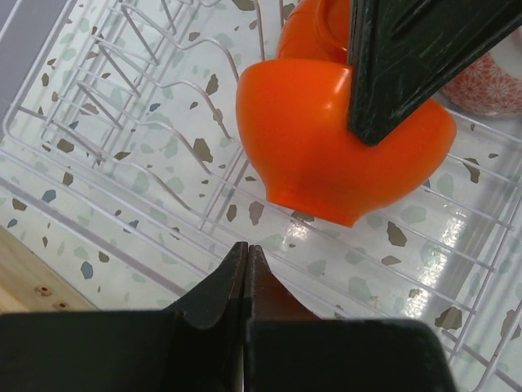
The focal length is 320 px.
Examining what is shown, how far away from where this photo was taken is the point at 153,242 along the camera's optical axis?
272 mm

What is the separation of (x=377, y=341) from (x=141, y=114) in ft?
0.981

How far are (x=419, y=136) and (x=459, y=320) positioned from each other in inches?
6.57

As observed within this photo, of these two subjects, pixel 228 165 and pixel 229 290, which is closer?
pixel 229 290

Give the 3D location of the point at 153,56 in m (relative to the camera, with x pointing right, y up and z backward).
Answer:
(-0.103, 0.130, -0.288)

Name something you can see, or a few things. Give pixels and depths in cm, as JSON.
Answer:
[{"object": "orange-red bowl", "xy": [326, 147], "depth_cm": 12.6}]

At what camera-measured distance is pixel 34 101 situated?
12.26 inches

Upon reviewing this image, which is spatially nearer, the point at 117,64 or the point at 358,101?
the point at 358,101

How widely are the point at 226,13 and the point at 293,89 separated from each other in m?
0.206

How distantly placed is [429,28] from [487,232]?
18.3cm

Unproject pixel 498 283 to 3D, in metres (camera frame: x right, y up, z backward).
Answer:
(0.164, -0.059, -0.222)

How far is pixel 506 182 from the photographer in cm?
22.8

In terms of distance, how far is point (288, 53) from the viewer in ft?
0.627

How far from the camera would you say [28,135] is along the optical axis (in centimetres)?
30.9

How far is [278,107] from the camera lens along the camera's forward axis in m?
0.130

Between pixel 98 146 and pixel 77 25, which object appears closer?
pixel 98 146

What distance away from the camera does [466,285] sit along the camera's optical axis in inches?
8.86

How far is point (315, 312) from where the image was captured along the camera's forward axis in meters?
0.242
